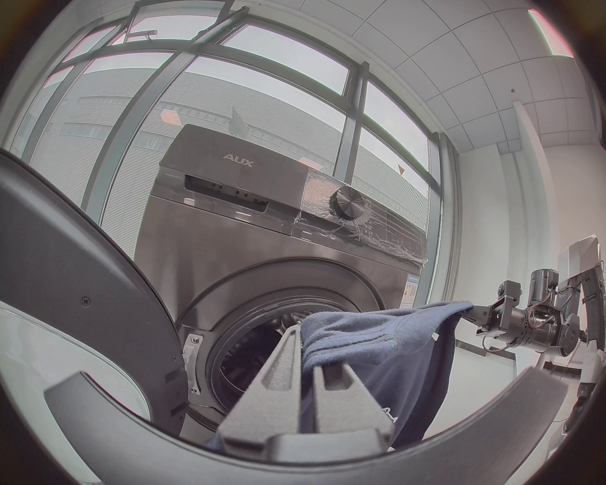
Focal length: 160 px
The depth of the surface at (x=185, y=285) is 0.191 meters.
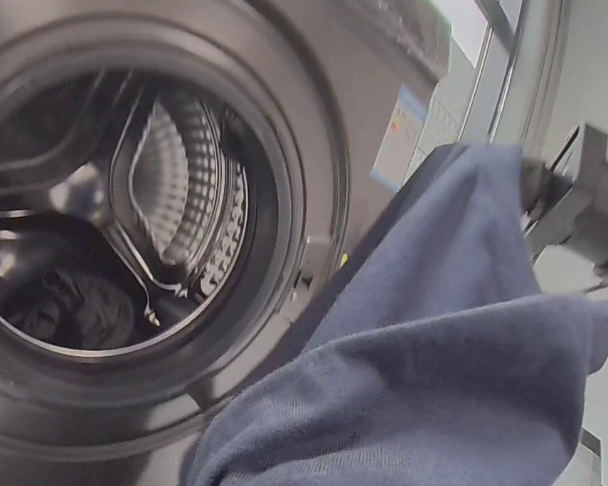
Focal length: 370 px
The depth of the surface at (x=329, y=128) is 0.372 meters.
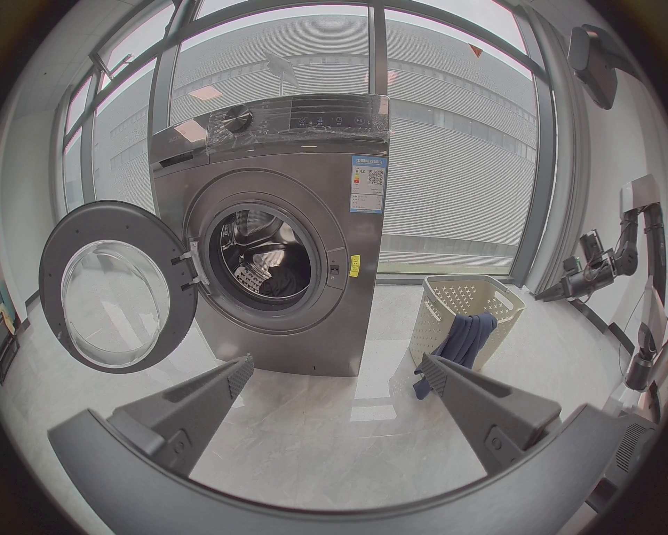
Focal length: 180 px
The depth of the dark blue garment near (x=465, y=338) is 0.419 meters.
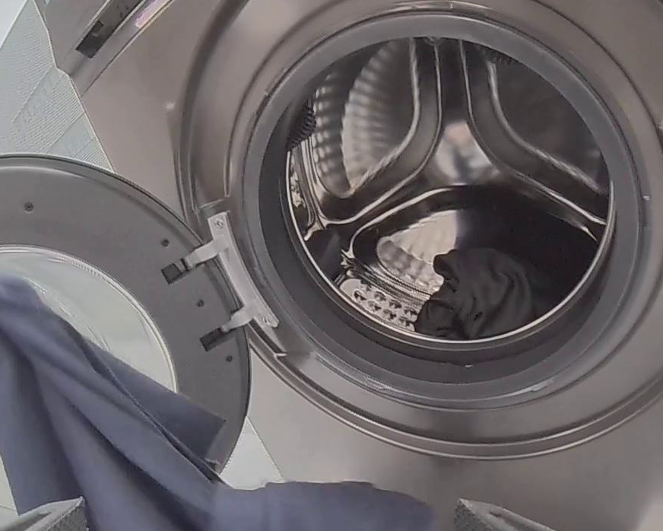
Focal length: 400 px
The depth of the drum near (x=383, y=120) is 0.561 meters.
